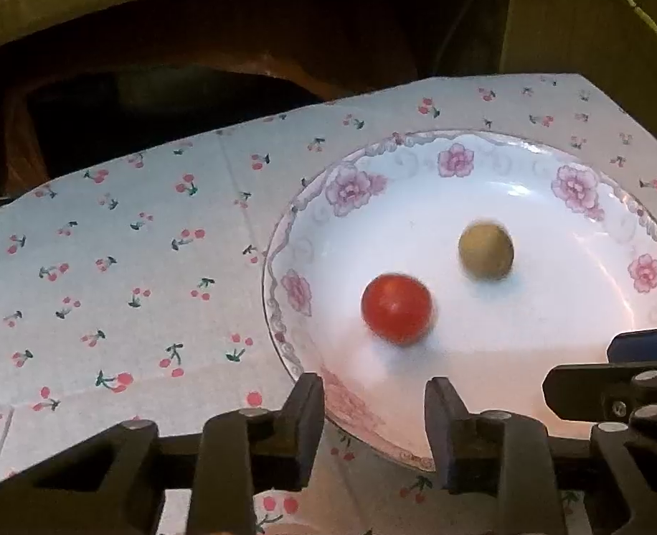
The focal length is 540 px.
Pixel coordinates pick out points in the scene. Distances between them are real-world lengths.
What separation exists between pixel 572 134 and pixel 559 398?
215 millimetres

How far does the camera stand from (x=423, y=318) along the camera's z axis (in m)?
0.201

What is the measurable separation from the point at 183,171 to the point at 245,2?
153 mm

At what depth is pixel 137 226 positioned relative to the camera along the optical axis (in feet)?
0.916

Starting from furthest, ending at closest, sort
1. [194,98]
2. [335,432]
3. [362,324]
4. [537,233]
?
[194,98] > [537,233] > [362,324] > [335,432]

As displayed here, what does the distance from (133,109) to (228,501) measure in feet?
1.239

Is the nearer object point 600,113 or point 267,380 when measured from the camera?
point 267,380

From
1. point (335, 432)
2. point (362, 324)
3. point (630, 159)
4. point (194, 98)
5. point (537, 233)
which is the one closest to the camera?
point (335, 432)

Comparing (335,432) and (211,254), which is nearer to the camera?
(335,432)

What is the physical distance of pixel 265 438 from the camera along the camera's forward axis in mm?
105

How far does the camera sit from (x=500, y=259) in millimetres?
225

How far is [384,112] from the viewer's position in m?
0.322

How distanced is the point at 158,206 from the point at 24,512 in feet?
0.792

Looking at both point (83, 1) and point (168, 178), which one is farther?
point (168, 178)

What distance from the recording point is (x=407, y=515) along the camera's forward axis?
175 mm

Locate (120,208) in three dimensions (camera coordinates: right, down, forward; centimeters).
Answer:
(-12.0, -3.3, 28.9)

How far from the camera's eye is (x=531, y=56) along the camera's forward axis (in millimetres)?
356

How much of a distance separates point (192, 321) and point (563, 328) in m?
0.164

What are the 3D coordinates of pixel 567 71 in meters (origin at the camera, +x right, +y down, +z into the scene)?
(0.185, -0.154, 0.368)

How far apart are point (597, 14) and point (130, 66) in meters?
0.340

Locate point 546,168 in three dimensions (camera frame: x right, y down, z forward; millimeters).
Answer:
(109, -50, 250)

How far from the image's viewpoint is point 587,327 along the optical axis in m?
0.212

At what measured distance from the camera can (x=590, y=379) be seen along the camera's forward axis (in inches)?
5.72
